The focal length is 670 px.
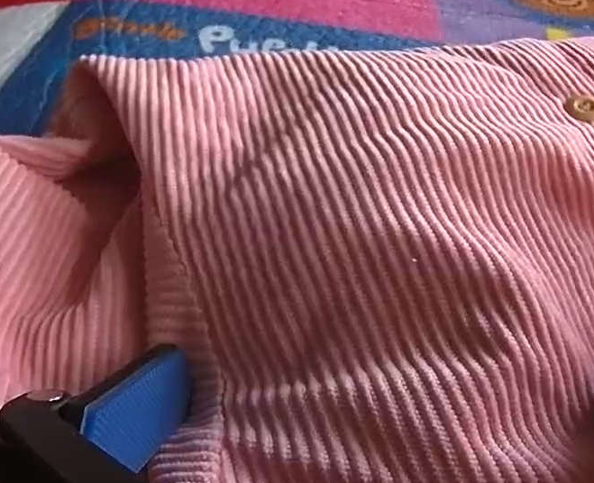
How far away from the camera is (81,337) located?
6.30 inches

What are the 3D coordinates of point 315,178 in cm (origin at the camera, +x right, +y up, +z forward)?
(0.4, 1.6, 16.8)

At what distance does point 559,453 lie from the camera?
0.125 meters

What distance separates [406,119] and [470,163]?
22 mm

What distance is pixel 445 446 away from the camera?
12.7 centimetres

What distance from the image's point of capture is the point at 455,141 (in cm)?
17.6

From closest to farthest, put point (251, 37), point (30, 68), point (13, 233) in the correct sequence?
point (13, 233) → point (30, 68) → point (251, 37)

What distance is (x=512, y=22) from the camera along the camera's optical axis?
34.7 cm

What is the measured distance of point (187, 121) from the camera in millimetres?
181

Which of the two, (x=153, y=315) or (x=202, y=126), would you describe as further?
(x=202, y=126)

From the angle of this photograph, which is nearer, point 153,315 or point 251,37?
point 153,315

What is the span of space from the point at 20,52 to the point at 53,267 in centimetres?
15.7

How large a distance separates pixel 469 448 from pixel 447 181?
70 mm

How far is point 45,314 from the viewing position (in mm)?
165

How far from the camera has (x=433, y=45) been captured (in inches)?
12.45

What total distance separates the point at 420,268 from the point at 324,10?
0.219 m

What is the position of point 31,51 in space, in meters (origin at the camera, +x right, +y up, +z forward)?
(-0.123, 0.083, 0.283)

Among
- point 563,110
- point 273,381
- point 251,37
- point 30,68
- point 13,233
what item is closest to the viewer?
point 273,381

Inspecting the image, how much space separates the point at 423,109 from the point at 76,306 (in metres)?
0.109

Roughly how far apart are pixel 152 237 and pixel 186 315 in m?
0.023

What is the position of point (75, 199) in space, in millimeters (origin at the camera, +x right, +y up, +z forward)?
(-64, 11, 187)

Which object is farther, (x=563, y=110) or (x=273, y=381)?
(x=563, y=110)

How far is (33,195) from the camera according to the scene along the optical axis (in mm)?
180
